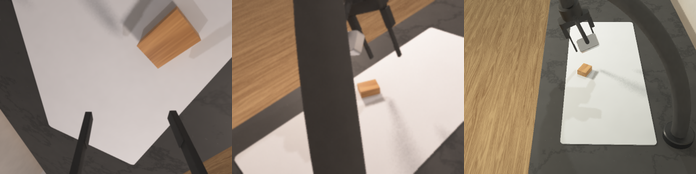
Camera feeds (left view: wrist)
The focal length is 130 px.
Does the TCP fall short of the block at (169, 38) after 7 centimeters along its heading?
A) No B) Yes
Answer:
A
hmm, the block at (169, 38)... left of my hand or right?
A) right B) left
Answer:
A
